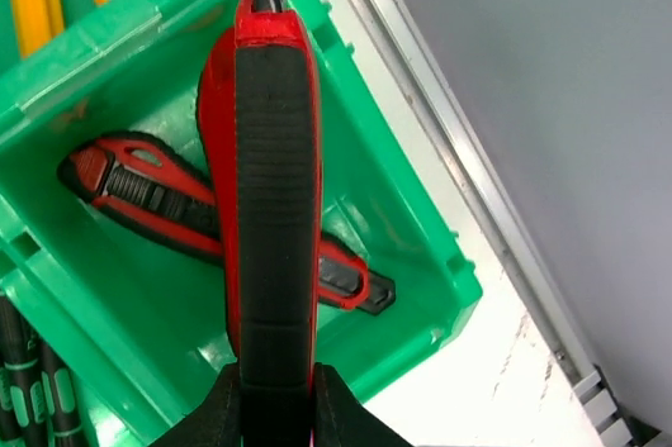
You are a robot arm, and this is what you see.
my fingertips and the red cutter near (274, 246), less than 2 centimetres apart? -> no
